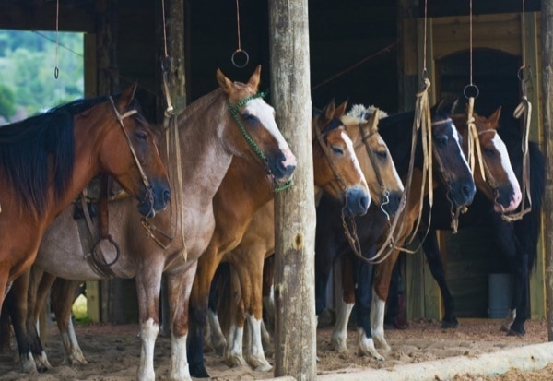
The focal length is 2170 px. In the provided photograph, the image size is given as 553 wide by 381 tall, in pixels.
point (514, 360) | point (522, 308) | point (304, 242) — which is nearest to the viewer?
point (304, 242)

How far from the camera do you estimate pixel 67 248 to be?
15.2 m

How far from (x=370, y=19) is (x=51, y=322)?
19.5ft

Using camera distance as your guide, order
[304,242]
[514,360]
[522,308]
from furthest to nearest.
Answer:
[522,308] → [514,360] → [304,242]

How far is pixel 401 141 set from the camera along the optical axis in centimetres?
1969

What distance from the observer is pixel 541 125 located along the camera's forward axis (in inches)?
985

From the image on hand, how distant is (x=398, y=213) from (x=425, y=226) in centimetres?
510

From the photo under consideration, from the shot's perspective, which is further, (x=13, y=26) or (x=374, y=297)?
(x=13, y=26)

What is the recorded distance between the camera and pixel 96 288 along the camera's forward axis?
83.9 feet

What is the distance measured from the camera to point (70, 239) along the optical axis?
49.8ft

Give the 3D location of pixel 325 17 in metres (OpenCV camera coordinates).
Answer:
(0.65, -2.26, 28.48)

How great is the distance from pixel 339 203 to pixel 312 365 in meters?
5.50

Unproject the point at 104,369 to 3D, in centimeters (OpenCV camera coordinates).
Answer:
(-132, 138, 1669)

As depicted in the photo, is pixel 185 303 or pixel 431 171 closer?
pixel 185 303

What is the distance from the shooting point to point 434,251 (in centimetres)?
2389

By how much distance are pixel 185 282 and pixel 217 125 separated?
3.66 feet

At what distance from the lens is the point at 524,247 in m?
23.1

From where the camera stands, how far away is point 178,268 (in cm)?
1510

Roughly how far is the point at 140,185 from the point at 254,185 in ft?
8.19

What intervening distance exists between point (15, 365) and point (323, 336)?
5.15 m

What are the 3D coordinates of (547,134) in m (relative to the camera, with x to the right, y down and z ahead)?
(2.41, -0.50, 19.31)

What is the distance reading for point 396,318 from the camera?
23547mm

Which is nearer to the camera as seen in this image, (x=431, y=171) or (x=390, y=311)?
(x=431, y=171)
